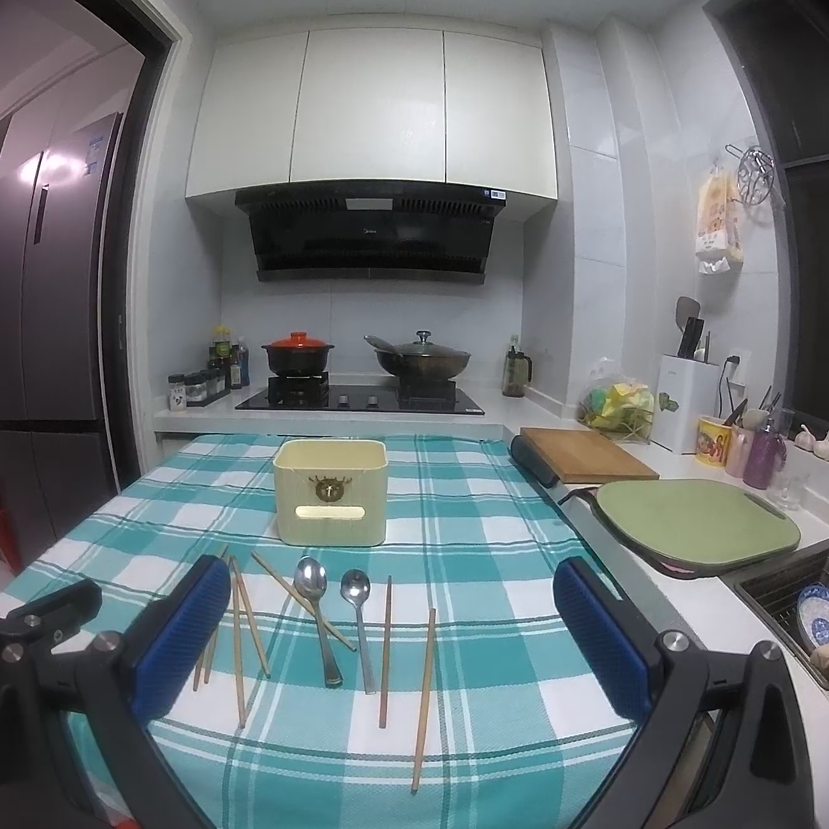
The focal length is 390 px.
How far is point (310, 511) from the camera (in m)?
0.531
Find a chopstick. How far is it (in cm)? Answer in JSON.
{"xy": [430, 643], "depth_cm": 37.1}
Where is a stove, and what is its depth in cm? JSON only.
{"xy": [288, 393], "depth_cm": 123.9}
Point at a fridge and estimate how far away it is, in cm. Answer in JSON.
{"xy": [69, 401], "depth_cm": 94.3}
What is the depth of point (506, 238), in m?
1.402
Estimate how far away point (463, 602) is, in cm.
43.4
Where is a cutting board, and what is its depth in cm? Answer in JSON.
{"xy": [582, 456], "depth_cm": 71.8}
